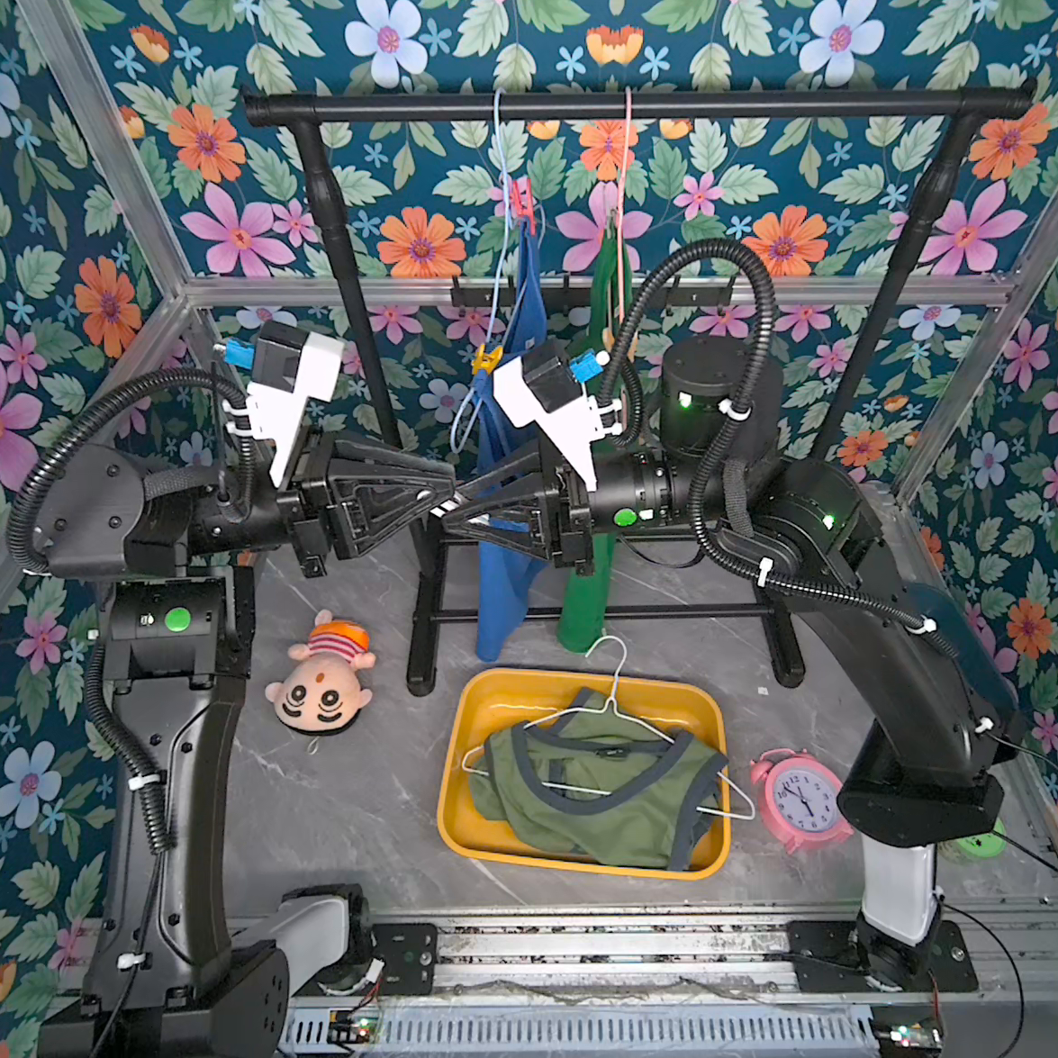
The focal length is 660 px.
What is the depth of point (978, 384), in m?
1.060
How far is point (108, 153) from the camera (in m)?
0.800
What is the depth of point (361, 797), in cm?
87.7
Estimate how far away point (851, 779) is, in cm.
53.4
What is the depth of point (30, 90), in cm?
70.4
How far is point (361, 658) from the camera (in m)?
0.945
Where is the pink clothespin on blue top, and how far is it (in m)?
(522, 190), 0.857 m
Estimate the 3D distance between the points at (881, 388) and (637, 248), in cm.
49.4
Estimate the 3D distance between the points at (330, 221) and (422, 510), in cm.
35.6
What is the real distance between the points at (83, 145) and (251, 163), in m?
0.184
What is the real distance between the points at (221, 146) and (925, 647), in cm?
94.4
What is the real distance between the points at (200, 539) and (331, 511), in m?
0.088
